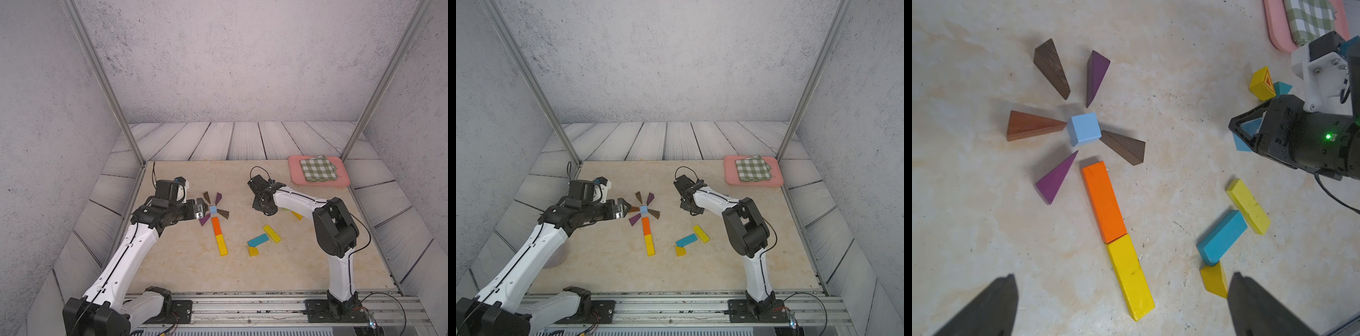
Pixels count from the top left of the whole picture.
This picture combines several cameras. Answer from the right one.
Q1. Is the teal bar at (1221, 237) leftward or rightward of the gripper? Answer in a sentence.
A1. In the photo, the teal bar at (1221, 237) is found to the right of the gripper.

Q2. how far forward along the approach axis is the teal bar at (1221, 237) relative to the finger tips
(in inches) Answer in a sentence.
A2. The teal bar at (1221, 237) lies ahead of the gripper tips, along the gripper axis, by 7.5in.

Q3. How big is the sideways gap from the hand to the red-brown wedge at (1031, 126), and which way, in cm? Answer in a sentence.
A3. I need to move sideways to line up with the red-brown wedge at (1031, 126), and the move is 9.1cm left.

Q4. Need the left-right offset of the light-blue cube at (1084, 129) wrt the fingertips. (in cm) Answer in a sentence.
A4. The horizontal offset in the image from the tool tip to the light-blue cube at (1084, 129) is 3.7cm left.

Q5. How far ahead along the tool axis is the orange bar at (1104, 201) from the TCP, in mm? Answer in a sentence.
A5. The gripper's remaining advance to be level with the orange bar at (1104, 201) is 168mm.

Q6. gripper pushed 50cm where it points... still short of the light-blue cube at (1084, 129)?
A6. No

